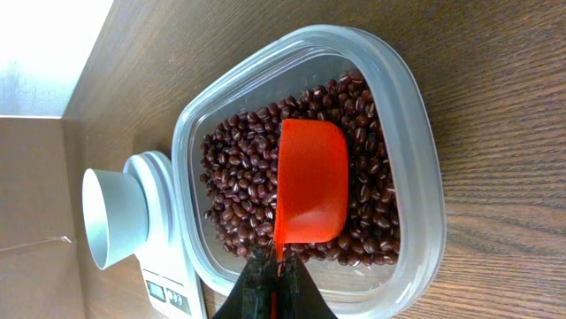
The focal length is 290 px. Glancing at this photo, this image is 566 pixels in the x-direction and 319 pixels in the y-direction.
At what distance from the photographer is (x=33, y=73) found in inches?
27.31

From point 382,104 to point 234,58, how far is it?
0.206m

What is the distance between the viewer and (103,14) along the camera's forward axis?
53.7cm

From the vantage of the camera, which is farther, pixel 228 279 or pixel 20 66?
pixel 20 66

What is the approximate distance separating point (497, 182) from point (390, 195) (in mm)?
51

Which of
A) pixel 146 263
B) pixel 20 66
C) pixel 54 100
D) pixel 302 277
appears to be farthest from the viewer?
pixel 54 100

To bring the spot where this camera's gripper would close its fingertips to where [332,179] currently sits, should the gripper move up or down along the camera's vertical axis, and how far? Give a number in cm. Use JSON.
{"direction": "up", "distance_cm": 2.7}

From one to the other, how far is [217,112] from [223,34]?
136 millimetres

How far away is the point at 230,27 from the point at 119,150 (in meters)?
0.387

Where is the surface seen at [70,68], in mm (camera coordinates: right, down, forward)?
(-521, -224, 705)

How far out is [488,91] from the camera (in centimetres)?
12.9

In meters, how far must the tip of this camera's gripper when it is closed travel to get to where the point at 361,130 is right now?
0.072

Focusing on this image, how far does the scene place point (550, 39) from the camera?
0.114 meters

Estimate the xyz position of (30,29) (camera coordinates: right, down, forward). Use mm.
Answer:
(-478, -247, 544)

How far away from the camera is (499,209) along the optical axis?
0.129 m

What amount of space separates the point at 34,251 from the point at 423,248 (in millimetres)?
1193

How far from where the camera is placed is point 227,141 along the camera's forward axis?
185 millimetres

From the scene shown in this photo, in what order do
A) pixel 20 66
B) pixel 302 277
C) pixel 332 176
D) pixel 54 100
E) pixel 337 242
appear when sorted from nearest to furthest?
pixel 302 277
pixel 332 176
pixel 337 242
pixel 20 66
pixel 54 100

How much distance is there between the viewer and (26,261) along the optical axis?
2.918 ft

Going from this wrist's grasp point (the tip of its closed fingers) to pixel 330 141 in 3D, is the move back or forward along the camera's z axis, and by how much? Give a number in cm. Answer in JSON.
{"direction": "forward", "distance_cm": 2.9}

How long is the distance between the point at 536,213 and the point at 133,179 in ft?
1.203

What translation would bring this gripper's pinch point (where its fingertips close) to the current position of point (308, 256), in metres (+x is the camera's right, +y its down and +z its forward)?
(0.015, 0.018, 0.061)

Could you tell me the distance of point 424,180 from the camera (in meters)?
0.084

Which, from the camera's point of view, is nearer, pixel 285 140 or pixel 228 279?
pixel 285 140

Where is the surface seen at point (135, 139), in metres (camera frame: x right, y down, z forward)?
(-0.238, -0.032, 0.469)

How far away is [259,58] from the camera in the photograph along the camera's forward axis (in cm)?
12.7

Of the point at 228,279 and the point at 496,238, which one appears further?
the point at 228,279
